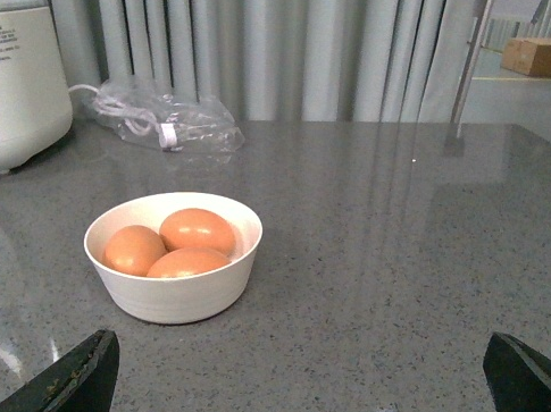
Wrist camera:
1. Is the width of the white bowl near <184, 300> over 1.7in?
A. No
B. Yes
B
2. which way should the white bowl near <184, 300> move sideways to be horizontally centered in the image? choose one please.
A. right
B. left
A
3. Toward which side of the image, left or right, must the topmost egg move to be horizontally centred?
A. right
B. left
A
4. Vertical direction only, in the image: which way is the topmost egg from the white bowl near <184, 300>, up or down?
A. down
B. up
B
